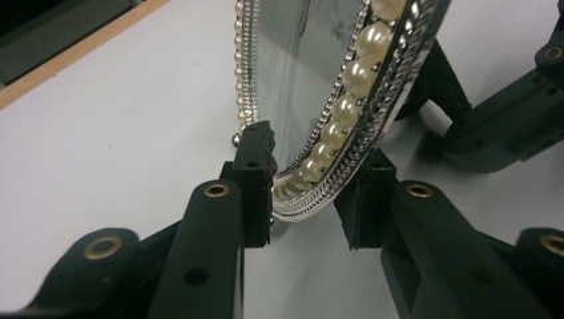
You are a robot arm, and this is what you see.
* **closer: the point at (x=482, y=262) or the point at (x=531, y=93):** the point at (x=482, y=262)
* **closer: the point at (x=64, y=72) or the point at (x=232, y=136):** the point at (x=232, y=136)
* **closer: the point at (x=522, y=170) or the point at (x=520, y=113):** the point at (x=520, y=113)
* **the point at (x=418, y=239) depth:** 6.2 cm
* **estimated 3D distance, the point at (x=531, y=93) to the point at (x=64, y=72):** 37.0 cm
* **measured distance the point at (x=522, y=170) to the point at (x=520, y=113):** 4.9 cm
